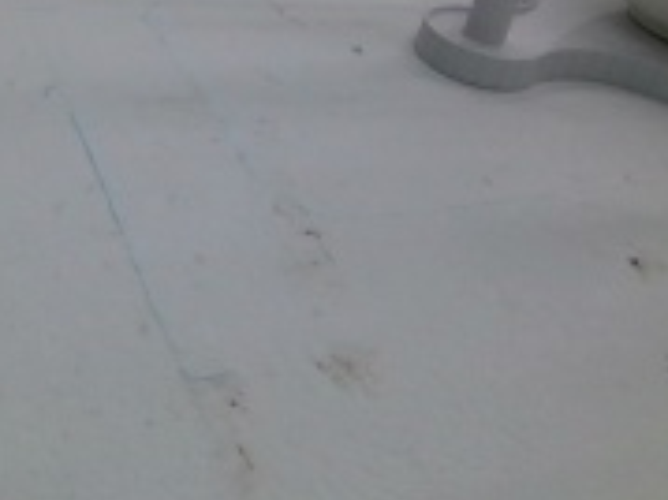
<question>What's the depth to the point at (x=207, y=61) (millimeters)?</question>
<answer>340 mm</answer>
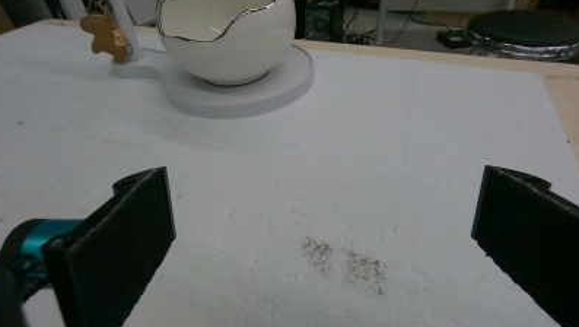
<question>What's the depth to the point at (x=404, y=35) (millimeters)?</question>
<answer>2140 mm</answer>
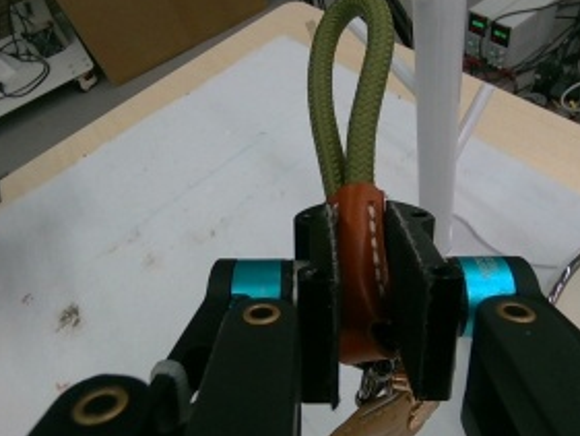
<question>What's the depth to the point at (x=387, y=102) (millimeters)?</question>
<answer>416 mm</answer>
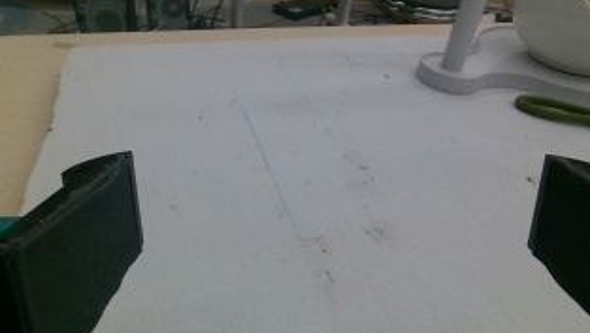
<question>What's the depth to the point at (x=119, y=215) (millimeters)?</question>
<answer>78 mm</answer>
